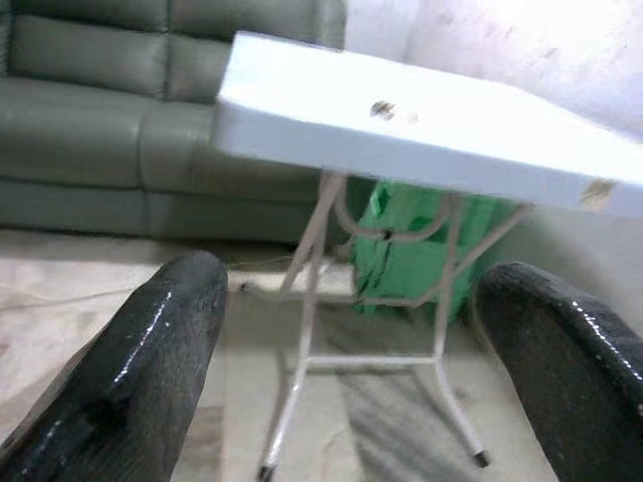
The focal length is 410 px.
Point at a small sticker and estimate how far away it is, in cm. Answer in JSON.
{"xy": [597, 195], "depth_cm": 41.2}
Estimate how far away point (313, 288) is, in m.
0.869
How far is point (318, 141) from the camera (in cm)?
34.3
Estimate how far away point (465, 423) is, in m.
0.928
